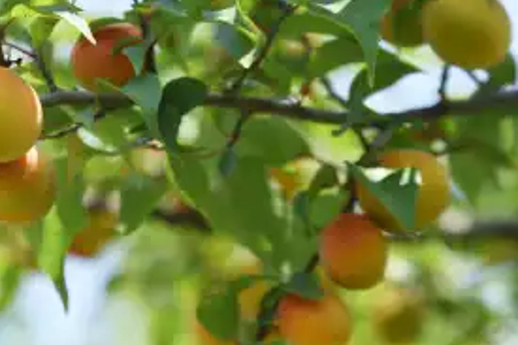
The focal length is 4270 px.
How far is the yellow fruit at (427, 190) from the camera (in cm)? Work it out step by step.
Opposite edges: (355, 190), (451, 190)
Actual size ≈ 4.7 cm
Apparent size = 451 - 355 = 96 px
Depth = focal length × actual size / apparent size = 4270 × 4.7 / 96 = 209.1 cm
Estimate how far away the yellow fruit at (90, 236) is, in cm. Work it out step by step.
Opposite edges: (108, 209), (78, 257)
Actual size ≈ 3.2 cm
Apparent size = √((108 - 78)² + (257 - 209)²) = 57 px
Depth = focal length × actual size / apparent size = 4270 × 3.2 / 57 = 239.7 cm
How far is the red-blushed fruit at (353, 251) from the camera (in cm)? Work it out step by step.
Opposite edges: (353, 212), (353, 290)
Actual size ≈ 3.8 cm
Apparent size = 290 - 212 = 78 px
Depth = focal length × actual size / apparent size = 4270 × 3.8 / 78 = 208.0 cm
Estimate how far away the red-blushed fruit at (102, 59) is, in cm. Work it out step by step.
Opposite edges: (71, 65), (134, 66)
Actual size ≈ 3.0 cm
Apparent size = √((134 - 71)² + (66 - 65)²) = 63 px
Depth = focal length × actual size / apparent size = 4270 × 3.0 / 63 = 203.3 cm
